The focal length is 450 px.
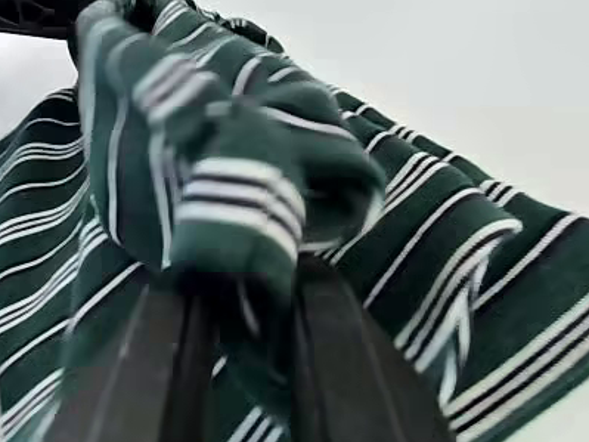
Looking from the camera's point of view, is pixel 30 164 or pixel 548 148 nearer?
pixel 548 148

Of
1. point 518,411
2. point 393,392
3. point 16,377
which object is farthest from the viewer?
point 16,377

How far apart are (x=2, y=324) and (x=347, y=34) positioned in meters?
0.215

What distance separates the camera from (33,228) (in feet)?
0.707

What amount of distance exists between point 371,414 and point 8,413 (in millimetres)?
181

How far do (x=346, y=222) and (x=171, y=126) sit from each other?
46 millimetres

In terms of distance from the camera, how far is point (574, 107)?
0.169 meters

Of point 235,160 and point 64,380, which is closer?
point 235,160

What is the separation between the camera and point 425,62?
201 millimetres

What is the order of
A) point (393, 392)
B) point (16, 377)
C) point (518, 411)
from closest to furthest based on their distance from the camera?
point (393, 392), point (518, 411), point (16, 377)

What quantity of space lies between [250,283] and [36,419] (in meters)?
0.152

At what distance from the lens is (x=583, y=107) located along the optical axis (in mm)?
168

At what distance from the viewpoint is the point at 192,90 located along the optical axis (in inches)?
4.08

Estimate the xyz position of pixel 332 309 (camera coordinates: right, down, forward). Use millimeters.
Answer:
(6, 14, 73)

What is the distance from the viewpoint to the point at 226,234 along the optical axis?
0.245 feet

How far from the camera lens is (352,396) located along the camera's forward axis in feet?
0.204

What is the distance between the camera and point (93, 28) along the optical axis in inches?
5.30

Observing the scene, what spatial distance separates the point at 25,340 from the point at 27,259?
1.65 inches

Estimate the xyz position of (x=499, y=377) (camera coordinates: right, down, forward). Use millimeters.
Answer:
(58, 45, 134)

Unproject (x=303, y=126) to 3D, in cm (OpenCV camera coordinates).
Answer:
(0.2, -2.2, 10.2)

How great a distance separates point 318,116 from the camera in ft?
0.352
